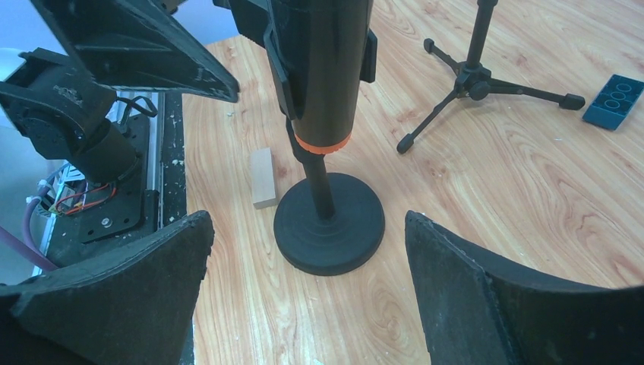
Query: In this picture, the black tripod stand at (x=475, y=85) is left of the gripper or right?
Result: right
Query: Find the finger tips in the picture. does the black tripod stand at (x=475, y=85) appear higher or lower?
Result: higher
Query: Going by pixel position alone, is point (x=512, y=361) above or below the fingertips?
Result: below
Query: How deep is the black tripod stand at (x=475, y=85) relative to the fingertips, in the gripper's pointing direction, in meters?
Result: 0.233 meters
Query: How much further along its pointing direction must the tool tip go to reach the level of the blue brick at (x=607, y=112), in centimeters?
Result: 18.6 centimeters
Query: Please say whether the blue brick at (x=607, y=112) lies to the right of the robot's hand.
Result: yes
